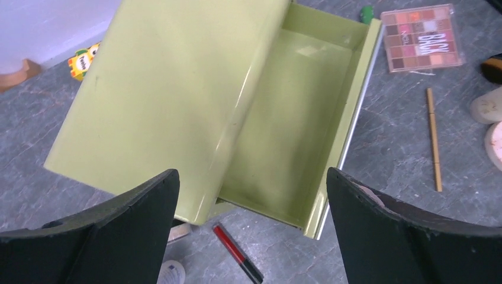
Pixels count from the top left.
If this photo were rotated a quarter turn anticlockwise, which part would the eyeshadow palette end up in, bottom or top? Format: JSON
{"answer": "top"}
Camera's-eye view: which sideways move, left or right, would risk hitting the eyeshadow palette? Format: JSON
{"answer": "right"}
